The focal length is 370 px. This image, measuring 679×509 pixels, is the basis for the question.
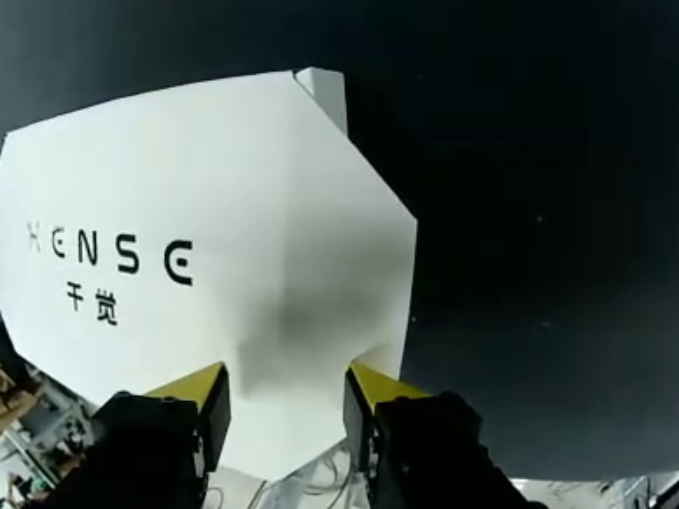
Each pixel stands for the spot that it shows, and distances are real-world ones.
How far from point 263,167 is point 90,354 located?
13.2 cm

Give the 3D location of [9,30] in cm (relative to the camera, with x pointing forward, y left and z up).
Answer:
(15.7, 25.0, 17.3)

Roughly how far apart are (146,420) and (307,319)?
0.059 metres

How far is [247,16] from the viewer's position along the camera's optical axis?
0.124m

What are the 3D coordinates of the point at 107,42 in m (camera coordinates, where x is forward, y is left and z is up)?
(0.144, 0.121, 0.114)

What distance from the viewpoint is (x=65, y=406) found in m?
2.253

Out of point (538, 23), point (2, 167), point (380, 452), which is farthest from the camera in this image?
point (2, 167)

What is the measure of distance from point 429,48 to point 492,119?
1.34 inches

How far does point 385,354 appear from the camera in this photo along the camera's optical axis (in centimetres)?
12.4

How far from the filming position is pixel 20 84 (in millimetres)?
175

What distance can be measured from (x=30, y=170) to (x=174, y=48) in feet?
0.352

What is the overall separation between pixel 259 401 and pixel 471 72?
14.0cm

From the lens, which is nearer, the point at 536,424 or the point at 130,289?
the point at 130,289

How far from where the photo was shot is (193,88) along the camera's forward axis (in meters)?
0.108

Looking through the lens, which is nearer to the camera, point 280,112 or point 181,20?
point 280,112

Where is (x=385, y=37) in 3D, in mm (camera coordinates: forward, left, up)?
(116, -20, 77)

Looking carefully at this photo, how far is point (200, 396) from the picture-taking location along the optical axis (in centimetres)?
8.8

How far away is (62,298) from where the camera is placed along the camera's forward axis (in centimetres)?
14.7

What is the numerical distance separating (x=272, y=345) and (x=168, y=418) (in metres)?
0.050

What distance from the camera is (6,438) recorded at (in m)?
1.864

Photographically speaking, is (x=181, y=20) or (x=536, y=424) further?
(x=536, y=424)

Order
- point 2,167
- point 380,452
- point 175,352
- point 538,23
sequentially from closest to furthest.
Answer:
point 380,452 < point 538,23 < point 175,352 < point 2,167

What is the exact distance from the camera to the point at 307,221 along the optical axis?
0.357 ft
